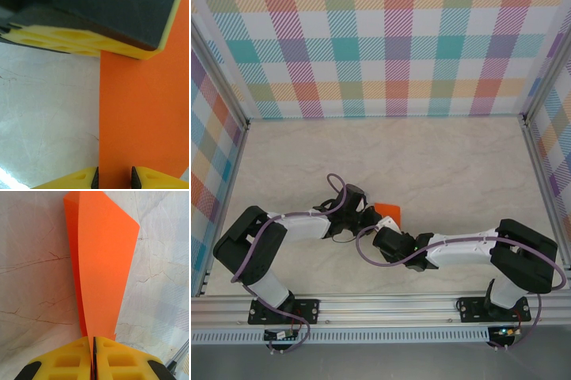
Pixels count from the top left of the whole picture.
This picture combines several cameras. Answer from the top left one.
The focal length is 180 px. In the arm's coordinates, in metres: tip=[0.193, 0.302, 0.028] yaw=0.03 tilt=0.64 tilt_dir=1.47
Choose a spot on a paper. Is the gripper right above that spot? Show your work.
Paper: at (162, 96)
Where the gripper would land: (114, 172)
Gap right in the image ≈ 0.031 m
Gap up in the image ≈ 0.044 m
Image right, in the arm's axes = (cos(yaw), sin(yaw)) = (cos(0.03), sin(0.03)) = (1.000, 0.030)
Image up, in the arm's axes = (-sin(yaw), cos(yaw)) = (-0.030, 1.000)
Move = gap right × image right + gap up × image up = 0.031 × (1.000, 0.030) + 0.044 × (-0.030, 1.000) = (0.030, 0.045) m
Target = tip + move = (0.193, 0.302) + (0.030, 0.045) = (0.223, 0.347) m
Distance to move = √(0.030² + 0.045²) = 0.054 m
Lined up (within 0.02 m)? 0.054 ≥ 0.02, so no
